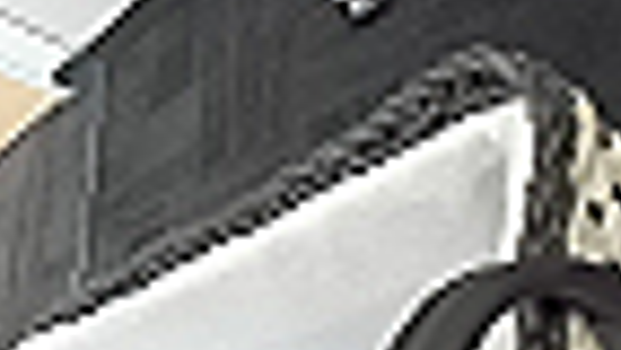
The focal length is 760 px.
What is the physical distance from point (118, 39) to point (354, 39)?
90.4 cm

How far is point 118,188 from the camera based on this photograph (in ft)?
6.47

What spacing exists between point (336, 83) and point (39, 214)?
1218 mm

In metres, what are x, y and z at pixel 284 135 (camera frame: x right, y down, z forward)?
(-0.055, -0.077, 1.540)

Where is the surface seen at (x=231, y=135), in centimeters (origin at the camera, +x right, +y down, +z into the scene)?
(-17.4, -8.4, 167.0)

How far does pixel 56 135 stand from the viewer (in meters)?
2.35

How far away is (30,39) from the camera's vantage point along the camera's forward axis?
2.09 m

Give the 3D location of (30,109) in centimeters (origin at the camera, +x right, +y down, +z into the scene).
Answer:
(-97.0, -22.8, 260.1)

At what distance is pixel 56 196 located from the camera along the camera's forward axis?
2207 millimetres

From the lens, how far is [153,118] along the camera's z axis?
195.0 centimetres

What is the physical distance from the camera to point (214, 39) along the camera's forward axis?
6.076ft

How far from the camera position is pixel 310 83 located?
5.027 ft

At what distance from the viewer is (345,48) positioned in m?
1.49

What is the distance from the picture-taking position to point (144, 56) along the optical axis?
82.49 inches

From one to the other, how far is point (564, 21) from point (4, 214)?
1947 millimetres
